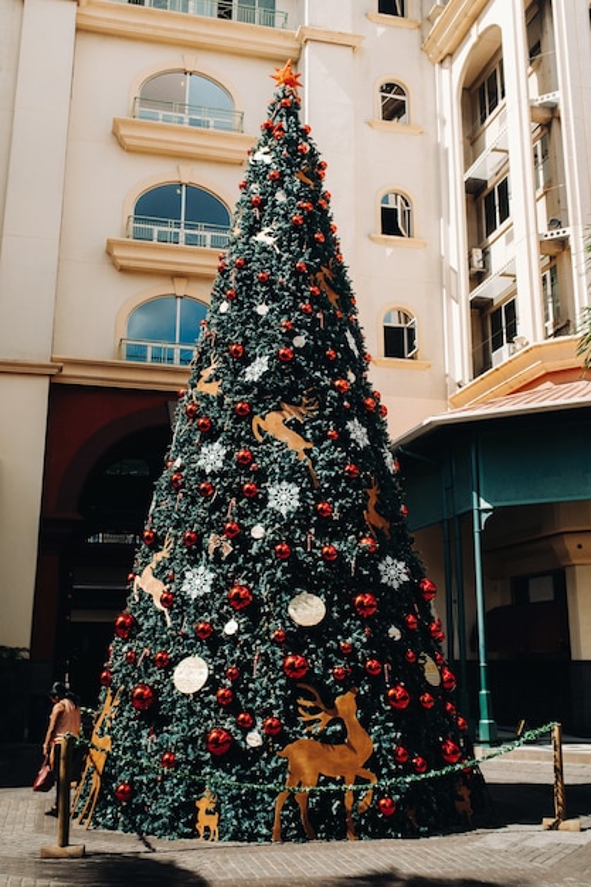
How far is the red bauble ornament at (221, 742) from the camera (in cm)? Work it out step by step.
Edges: (219, 728), (219, 757)
Actual span ≈ 24.0 cm
Span in pixels = 757 − 728 = 29 px
Focal length ≈ 850 px
Depth = focal length × actual span ÷ span in pixels = 850 × 24.0 ÷ 29 = 703.4 cm
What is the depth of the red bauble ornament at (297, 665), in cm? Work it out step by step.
Edges: (296, 654), (296, 680)
Actual span ≈ 22.0 cm
Span in pixels = 680 − 654 = 26 px
Depth = focal length × actual span ÷ span in pixels = 850 × 22.0 ÷ 26 = 719.2 cm
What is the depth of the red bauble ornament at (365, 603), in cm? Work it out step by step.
Edges: (365, 592), (365, 617)
Actual span ≈ 22.2 cm
Span in pixels = 617 − 592 = 25 px
Depth = focal length × actual span ÷ span in pixels = 850 × 22.2 ÷ 25 = 754.8 cm
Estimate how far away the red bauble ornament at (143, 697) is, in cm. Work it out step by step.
Edges: (143, 683), (143, 711)
Actual span ≈ 24.1 cm
Span in pixels = 711 − 683 = 28 px
Depth = focal length × actual span ÷ span in pixels = 850 × 24.1 ÷ 28 = 731.6 cm
